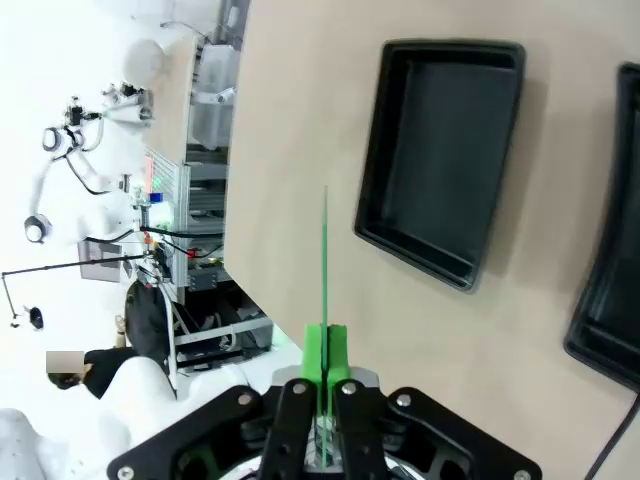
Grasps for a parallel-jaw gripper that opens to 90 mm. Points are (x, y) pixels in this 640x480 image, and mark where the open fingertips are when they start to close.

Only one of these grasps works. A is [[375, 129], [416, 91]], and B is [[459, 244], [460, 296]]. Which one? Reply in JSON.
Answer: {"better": "B", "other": "off_balance"}

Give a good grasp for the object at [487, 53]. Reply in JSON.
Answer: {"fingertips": [[484, 156], [546, 163]]}

